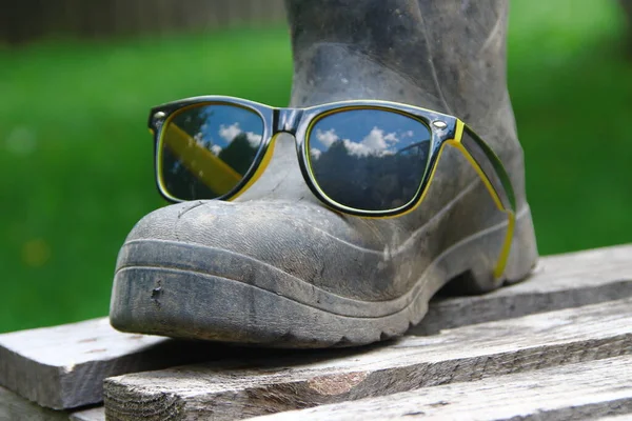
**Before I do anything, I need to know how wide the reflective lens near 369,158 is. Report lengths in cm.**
5.1 centimetres

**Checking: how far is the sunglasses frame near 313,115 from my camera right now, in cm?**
67.9 centimetres

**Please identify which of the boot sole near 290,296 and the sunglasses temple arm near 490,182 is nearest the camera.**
The boot sole

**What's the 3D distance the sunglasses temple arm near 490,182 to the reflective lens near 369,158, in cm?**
9.1 centimetres

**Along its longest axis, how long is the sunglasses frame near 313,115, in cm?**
16.0 centimetres

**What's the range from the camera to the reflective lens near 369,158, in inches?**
26.7 inches

